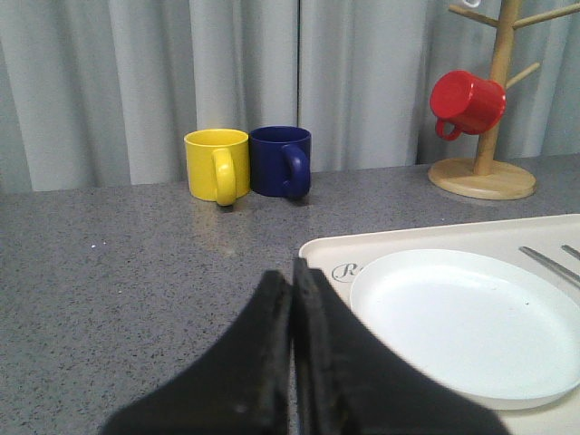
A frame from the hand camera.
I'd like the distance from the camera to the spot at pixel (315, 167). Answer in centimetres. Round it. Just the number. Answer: 72
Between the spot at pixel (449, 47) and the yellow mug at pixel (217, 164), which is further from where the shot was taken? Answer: spot at pixel (449, 47)
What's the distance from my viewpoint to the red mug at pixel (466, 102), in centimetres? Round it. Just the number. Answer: 55
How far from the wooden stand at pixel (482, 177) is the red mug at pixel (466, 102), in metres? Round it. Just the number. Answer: 0.15
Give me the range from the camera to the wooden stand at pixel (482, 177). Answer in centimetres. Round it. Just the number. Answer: 66
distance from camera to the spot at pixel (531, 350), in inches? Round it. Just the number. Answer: 14
